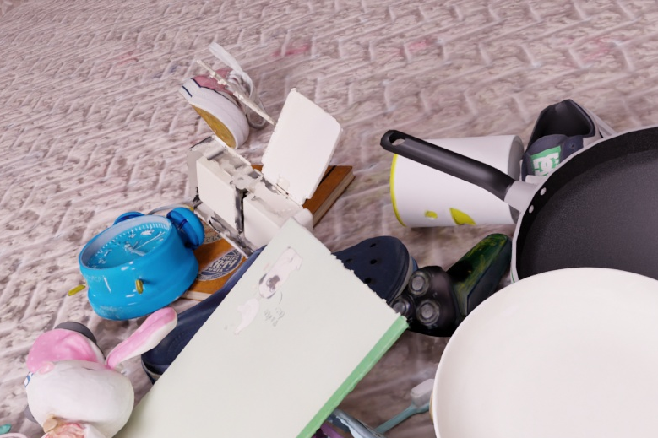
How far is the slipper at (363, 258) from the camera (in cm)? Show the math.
Edge pixels: (141, 355), (416, 265)
Real size parallel to the image plane: about 24.3 cm
Size in pixels = sqrt((416 - 141)^2 + (355 - 265)^2) = 289 px
Focal length: about 780 px
Distance from the camera = focal length * real size / size in pixels = 780 * 24.3 / 289 = 65.6 cm
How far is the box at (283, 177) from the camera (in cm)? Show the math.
Edge pixels: (194, 212), (341, 128)
Real size parallel to the image plane: about 15.2 cm
Size in pixels = sqrt((341 - 194)^2 + (212 - 128)^2) = 169 px
Distance from the camera = focal length * real size / size in pixels = 780 * 15.2 / 169 = 70.2 cm
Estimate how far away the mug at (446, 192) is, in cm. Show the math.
Edge pixels: (390, 177), (520, 177)
Real size parallel to the image plane: about 12.0 cm
Size in pixels = 520 - 390 = 130 px
Distance from the camera = focal length * real size / size in pixels = 780 * 12.0 / 130 = 72.0 cm
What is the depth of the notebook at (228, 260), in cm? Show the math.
Edge pixels: (181, 296), (351, 183)
Real size parallel to the image plane: about 22.2 cm
Size in pixels = sqrt((351 - 181)^2 + (296 - 183)^2) = 204 px
Distance from the camera = focal length * real size / size in pixels = 780 * 22.2 / 204 = 84.9 cm
